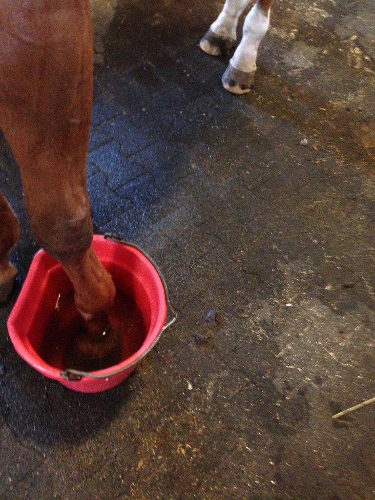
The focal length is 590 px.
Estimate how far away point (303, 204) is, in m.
1.597
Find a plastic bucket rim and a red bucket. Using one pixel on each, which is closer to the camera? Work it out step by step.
Plastic bucket rim: at (106, 372), depth: about 98.3 cm
Red bucket: at (57, 282), depth: about 116.5 cm
Depths: 98.3 < 116.5
Closer to the camera: plastic bucket rim
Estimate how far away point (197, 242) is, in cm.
146.1
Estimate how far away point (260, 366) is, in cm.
127.8
